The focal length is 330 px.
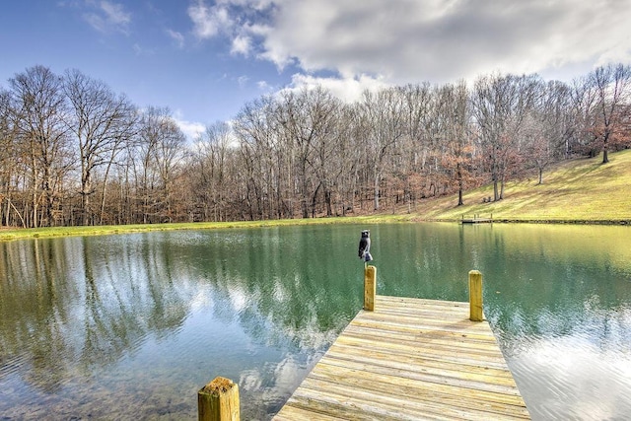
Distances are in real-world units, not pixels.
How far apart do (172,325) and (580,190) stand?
115 ft

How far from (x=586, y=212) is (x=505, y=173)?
11798 mm

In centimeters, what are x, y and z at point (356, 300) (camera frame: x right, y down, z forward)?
(100, 220, 802)

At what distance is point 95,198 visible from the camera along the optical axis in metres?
38.3

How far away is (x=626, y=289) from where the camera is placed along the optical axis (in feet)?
26.7

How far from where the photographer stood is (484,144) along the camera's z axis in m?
36.6

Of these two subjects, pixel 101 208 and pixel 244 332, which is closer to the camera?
pixel 244 332

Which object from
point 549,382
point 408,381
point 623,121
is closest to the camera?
point 408,381

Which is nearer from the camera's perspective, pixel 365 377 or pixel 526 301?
pixel 365 377

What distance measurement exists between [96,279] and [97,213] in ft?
107

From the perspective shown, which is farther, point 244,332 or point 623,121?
point 623,121

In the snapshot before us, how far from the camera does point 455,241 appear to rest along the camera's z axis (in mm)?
17359

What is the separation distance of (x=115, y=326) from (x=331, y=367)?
5.51 meters

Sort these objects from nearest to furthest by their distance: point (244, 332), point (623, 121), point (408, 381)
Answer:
point (408, 381) < point (244, 332) < point (623, 121)

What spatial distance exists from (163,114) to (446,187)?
3660 centimetres

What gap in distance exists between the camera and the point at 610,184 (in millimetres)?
28516

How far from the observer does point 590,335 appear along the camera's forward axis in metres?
5.70

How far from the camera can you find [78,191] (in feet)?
115

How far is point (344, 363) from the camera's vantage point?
12.6 feet

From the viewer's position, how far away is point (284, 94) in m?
38.3

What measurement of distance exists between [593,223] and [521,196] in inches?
397

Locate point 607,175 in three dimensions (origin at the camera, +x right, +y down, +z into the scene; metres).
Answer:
(27.46, -3.24, 30.69)

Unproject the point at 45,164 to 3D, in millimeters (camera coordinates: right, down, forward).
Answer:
(-24840, -4269, 30094)
